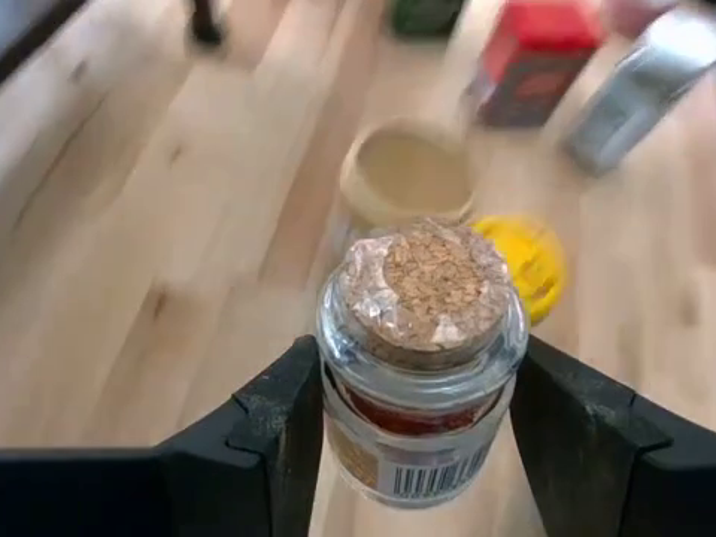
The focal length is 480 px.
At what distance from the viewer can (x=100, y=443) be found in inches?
9.50

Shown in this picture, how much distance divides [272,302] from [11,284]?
14.3 cm

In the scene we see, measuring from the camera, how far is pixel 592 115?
0.342 meters

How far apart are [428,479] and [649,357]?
0.279 metres

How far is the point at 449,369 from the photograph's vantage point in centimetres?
7.9

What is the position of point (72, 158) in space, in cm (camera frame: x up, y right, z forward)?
(7.0, -18.2, 30.9)

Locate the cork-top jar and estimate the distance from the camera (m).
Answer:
(421, 358), 0.077 m

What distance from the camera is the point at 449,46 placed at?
0.415 m

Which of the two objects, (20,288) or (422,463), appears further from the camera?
(20,288)

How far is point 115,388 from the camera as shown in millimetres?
253

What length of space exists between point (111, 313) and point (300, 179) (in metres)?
0.143

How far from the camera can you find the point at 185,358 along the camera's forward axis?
10.45 inches

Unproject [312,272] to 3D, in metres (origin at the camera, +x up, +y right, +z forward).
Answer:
(-0.002, -0.028, 0.300)

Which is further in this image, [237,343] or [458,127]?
[458,127]

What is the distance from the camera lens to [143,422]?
0.248 m

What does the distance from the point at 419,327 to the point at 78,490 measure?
2.07 inches

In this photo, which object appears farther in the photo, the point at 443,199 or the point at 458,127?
the point at 458,127

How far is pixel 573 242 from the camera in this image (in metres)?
0.342
